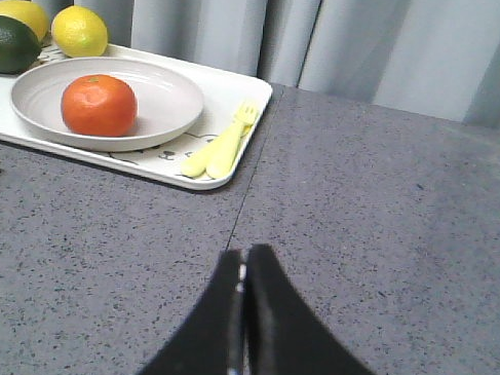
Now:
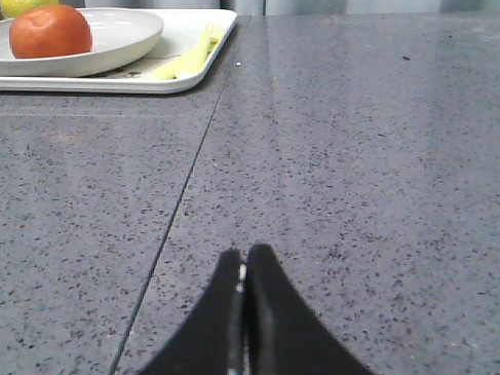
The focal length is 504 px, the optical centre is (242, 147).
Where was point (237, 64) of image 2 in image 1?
[264, 158]
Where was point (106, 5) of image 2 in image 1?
[150, 49]
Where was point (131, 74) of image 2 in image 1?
[166, 154]
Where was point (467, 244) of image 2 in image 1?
out of view
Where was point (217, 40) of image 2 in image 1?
[250, 125]
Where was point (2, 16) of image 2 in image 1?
[51, 40]
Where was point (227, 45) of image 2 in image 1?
[258, 129]
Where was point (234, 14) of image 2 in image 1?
[270, 88]
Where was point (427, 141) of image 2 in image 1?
[420, 312]
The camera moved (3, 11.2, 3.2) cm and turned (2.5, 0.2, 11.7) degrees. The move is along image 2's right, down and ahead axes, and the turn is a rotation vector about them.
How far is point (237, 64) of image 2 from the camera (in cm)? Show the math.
In image 1: (264, 158)
Lens distortion: small
Corrected for the turn = (264, 158) rotated by (-2.5, -0.2, -11.7) degrees = (266, 175)
Disparity in y = 175 − 64 = 111 px
Pixels from centre = 175 − 147 = 28 px
Depth = (focal length × move down − pixels from centre × move ahead) ÷ disparity = (504 × 11.2 − 28 × 3.2) ÷ 111 = (5644.8 − 89.6) ÷ 111 = 5555.2 ÷ 111 = 50.0 cm
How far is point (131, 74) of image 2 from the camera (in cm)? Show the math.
In image 1: (166, 154)
Lens distortion: small
Corrected for the turn = (166, 154) rotated by (-2.5, -0.2, -11.7) degrees = (169, 191)
Disparity in y = 191 − 74 = 117 px
Pixels from centre = 191 − 147 = 44 px
Depth = (focal length × move down − pixels from centre × move ahead) ÷ disparity = (504 × 11.2 − 44 × 3.2) ÷ 117 = (5644.8 − 140.8) ÷ 117 = 5504 ÷ 117 = 47.0 cm
